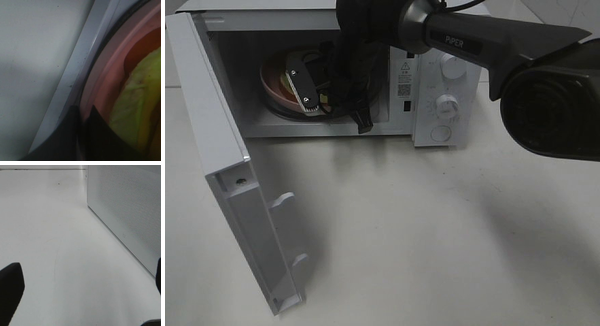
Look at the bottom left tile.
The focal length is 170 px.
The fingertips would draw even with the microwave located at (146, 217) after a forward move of 224 mm.
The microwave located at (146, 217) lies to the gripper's right.
